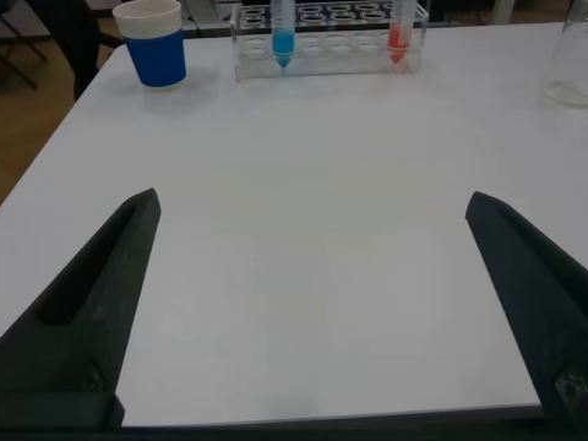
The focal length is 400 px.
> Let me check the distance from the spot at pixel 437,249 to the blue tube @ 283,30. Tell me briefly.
The distance is about 0.330 m.
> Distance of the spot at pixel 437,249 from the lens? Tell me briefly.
0.299 m or so.
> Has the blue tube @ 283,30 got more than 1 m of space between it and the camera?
nope
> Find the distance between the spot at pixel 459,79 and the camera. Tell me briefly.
It's roughly 0.505 m from the lens.
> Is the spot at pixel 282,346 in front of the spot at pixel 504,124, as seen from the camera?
yep
